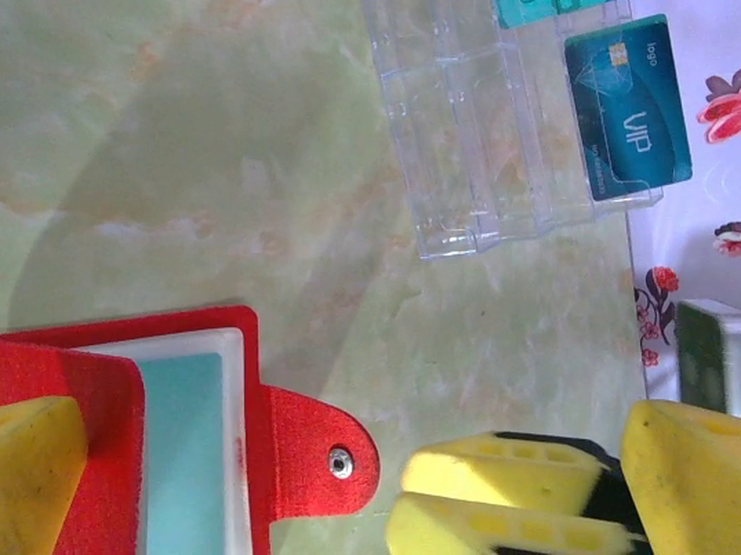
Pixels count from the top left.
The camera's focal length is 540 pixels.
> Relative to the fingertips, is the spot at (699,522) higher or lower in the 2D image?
Lower.
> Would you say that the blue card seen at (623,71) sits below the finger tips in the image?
No.
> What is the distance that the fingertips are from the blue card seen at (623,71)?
267 mm.
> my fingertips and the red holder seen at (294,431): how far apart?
103 mm.
